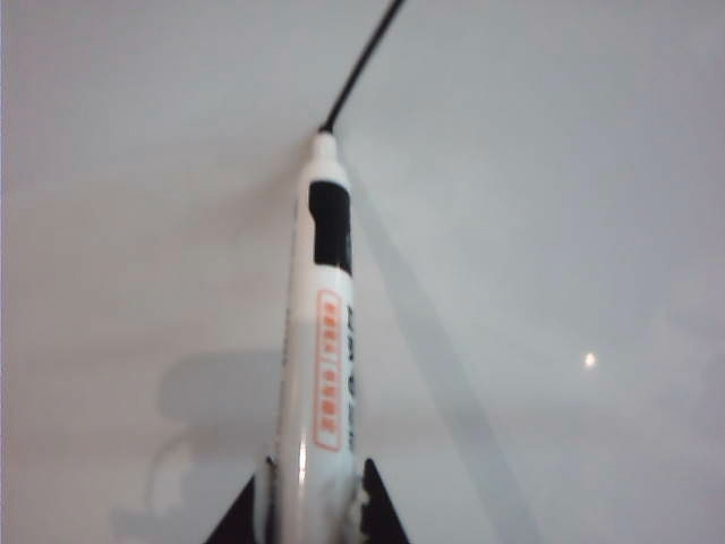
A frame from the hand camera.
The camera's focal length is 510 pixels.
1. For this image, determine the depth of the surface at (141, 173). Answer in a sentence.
The depth of the surface at (141, 173) is 7.4 in.
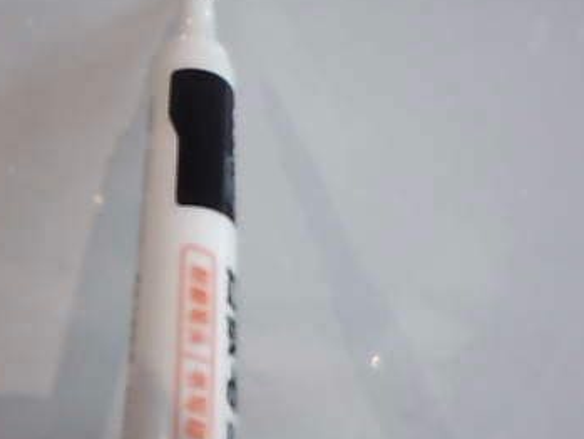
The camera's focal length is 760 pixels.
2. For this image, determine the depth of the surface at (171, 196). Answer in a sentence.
The depth of the surface at (171, 196) is 4.3 in.
